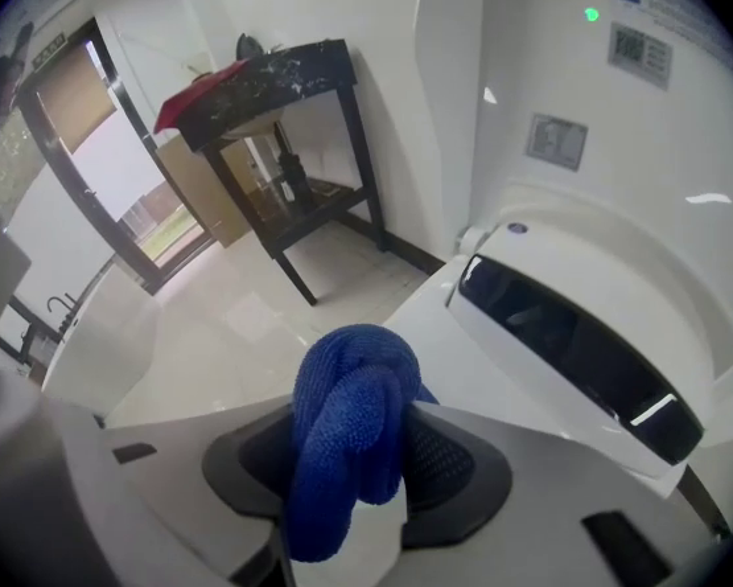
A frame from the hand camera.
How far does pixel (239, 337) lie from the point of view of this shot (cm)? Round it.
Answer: 98 cm.
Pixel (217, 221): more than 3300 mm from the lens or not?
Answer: No.
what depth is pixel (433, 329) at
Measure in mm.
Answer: 196 mm.
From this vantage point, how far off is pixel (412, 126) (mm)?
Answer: 450 mm.
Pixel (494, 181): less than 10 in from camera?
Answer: Yes.
